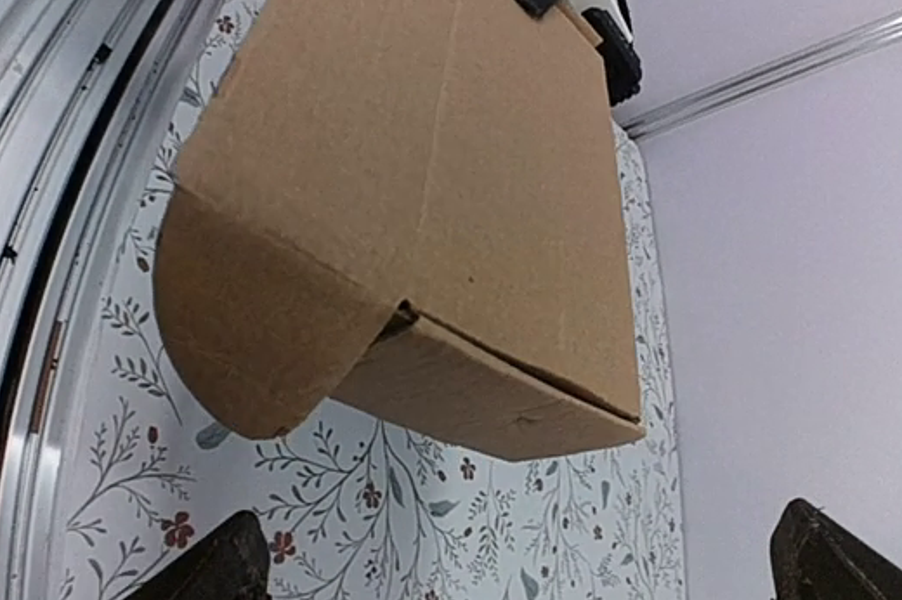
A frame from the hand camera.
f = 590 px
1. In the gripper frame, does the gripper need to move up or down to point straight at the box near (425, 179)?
up
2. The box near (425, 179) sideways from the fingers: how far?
left by 2.0 centimeters
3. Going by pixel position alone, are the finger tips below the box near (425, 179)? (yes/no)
yes
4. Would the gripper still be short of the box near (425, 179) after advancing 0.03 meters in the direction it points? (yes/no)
yes
